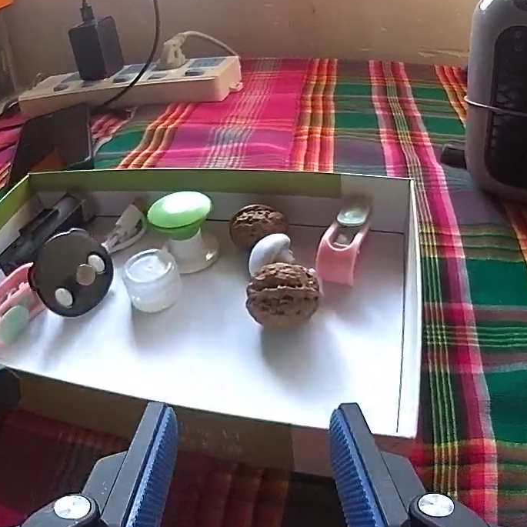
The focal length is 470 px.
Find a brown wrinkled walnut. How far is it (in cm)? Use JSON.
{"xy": [283, 292], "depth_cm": 19.3}
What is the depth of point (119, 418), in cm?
16.5
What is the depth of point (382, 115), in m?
0.375
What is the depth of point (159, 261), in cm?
22.6
